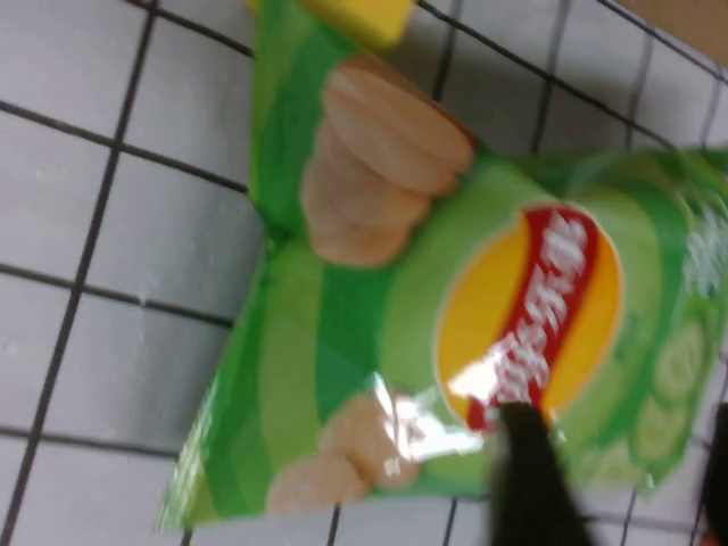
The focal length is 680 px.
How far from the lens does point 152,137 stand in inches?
7.91

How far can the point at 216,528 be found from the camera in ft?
0.698

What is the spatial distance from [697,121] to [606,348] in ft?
0.547

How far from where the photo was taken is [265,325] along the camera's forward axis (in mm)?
183

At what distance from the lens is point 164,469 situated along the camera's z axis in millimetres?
203

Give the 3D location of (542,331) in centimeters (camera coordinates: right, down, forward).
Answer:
(5.1, 1.4, 19.3)

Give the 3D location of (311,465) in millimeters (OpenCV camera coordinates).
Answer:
(-13, 49, 184)

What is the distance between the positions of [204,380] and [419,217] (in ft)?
0.278

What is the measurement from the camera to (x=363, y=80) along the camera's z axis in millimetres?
176

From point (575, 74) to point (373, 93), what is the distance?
0.460 ft

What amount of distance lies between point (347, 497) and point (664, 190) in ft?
0.452

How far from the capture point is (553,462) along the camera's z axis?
0.089m

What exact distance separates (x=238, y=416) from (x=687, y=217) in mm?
154

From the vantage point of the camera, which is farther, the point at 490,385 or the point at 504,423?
the point at 490,385

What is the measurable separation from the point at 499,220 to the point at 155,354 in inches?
4.15

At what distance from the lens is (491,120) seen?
0.261 meters

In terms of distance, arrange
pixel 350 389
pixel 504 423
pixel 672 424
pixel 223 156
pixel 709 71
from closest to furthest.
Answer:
pixel 504 423 < pixel 350 389 < pixel 223 156 < pixel 672 424 < pixel 709 71

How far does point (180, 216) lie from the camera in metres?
0.204

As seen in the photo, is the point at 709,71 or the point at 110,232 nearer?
the point at 110,232

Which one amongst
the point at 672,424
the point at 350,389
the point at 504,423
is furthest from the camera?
the point at 672,424

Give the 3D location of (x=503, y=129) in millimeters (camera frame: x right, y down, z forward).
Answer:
(55, -59, 264)

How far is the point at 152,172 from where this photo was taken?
0.201 meters

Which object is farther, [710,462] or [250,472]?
[710,462]
